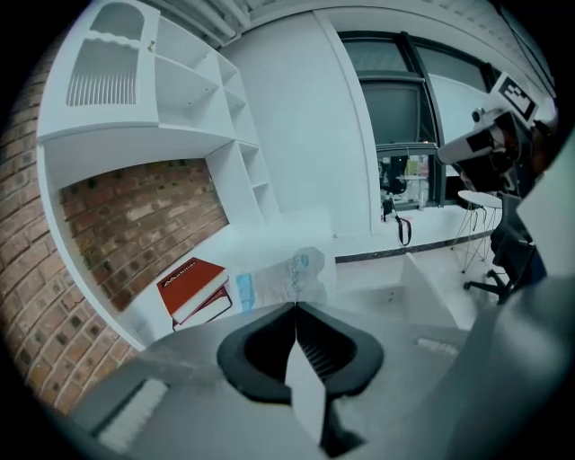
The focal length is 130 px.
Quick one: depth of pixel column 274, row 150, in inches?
40.8 in

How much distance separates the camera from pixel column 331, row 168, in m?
1.034 m

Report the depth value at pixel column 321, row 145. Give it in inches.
38.0 in

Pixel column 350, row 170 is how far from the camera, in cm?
101.4 cm

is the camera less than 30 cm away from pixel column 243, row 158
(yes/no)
No

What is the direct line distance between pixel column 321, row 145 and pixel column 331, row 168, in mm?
210 mm

